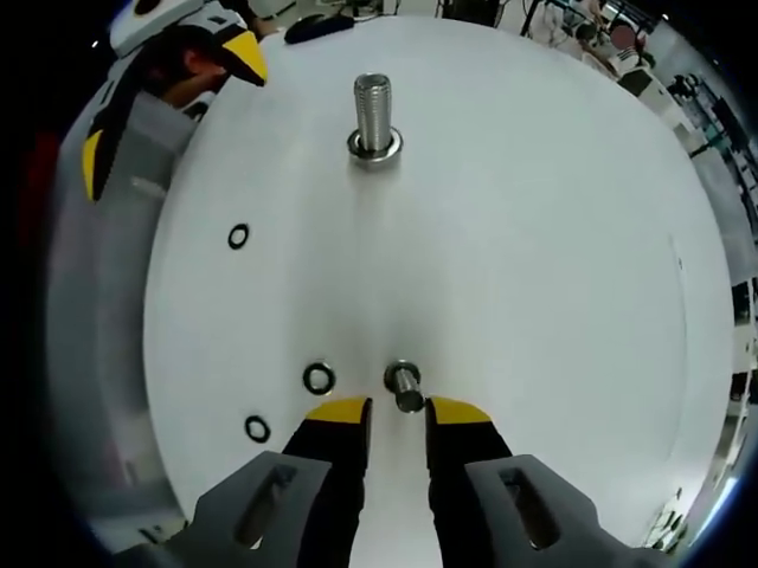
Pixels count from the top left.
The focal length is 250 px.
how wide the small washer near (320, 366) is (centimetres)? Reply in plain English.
To fit around the small washer near (320, 366), the fingers should spread 1.9 centimetres.
